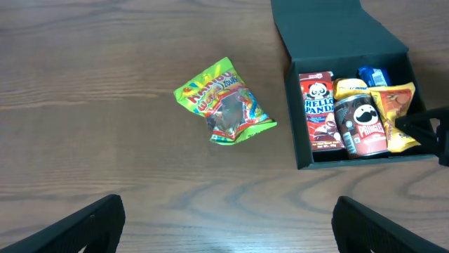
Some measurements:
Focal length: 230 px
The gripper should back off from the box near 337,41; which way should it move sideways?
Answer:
left
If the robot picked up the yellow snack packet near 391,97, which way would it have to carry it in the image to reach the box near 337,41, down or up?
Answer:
up
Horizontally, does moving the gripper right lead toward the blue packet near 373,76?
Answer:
yes
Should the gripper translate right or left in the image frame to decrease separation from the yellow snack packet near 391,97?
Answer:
right
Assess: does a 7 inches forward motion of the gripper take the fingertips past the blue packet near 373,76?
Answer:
no
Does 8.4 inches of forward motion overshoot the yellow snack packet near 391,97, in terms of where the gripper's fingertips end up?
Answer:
no
